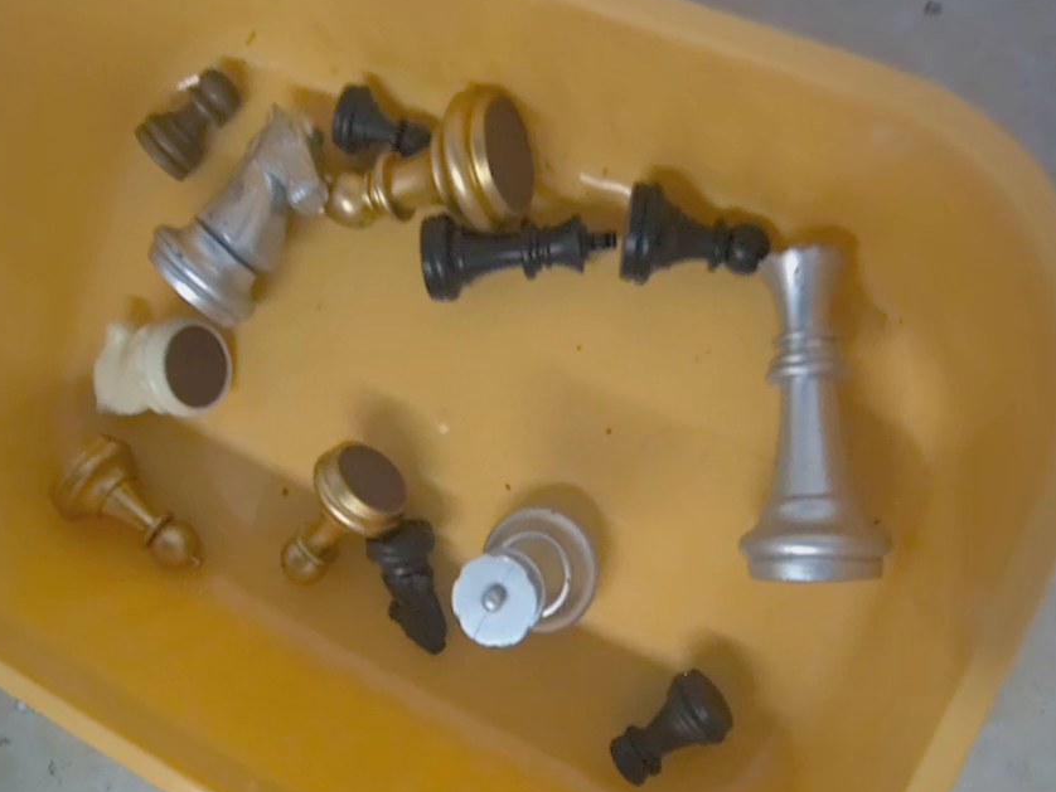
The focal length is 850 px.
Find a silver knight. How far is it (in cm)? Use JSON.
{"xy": [238, 218], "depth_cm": 21.1}
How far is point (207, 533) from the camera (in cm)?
24.3
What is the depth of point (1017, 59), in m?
0.184
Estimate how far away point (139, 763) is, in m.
0.178
